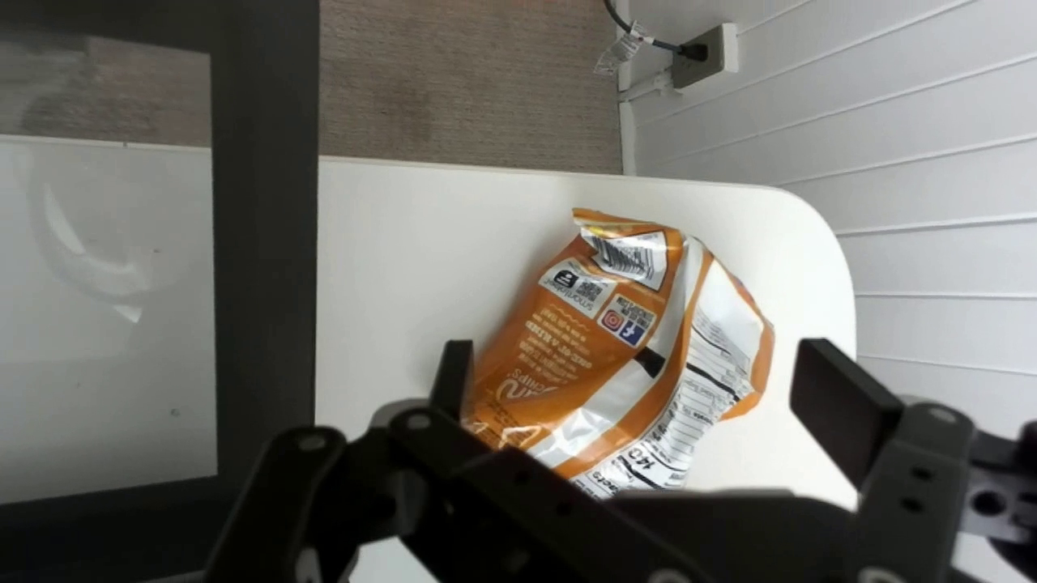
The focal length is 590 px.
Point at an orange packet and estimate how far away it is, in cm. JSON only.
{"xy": [559, 333], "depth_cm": 25.2}
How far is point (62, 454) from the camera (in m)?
0.192
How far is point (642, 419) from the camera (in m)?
0.235
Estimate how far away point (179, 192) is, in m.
0.204
